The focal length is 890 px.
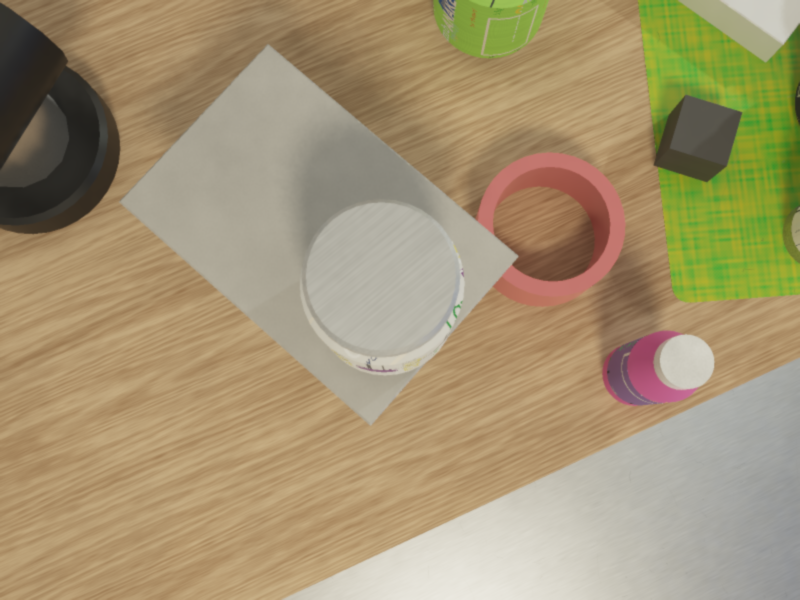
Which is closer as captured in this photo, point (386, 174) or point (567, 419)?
point (386, 174)

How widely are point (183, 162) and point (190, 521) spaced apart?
254 mm

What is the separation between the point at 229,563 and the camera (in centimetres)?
59.6

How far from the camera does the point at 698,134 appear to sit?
1.953 feet

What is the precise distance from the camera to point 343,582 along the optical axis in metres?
1.32

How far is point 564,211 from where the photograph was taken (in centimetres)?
62.9

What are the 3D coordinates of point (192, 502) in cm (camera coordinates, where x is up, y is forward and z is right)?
(-13.6, 60.2, -14.0)

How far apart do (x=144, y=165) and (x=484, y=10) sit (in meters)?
0.26

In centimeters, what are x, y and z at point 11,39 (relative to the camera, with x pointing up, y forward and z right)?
(14.2, 48.6, -21.1)

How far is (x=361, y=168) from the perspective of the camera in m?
0.48

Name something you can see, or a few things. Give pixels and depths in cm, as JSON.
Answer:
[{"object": "bottle", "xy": [657, 368], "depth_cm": 50.3}]

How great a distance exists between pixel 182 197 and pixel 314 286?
141 millimetres

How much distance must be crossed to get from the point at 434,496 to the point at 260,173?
0.833 ft

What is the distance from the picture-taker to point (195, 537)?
1.963 feet

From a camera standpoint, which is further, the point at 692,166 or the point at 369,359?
the point at 692,166

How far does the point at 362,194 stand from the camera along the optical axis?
478 mm

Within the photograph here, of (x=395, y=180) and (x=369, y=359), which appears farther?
(x=395, y=180)

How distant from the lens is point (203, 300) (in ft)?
2.04
